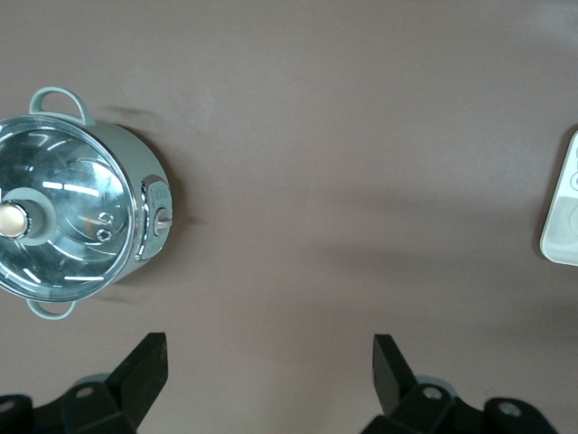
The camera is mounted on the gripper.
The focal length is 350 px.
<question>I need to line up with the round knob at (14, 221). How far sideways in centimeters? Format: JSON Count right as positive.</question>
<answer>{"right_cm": -30}</answer>
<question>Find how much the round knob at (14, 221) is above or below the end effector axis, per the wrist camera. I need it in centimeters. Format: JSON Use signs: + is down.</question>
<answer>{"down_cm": -4}</answer>
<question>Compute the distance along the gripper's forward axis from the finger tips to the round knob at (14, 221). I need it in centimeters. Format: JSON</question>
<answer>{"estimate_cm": 23}</answer>
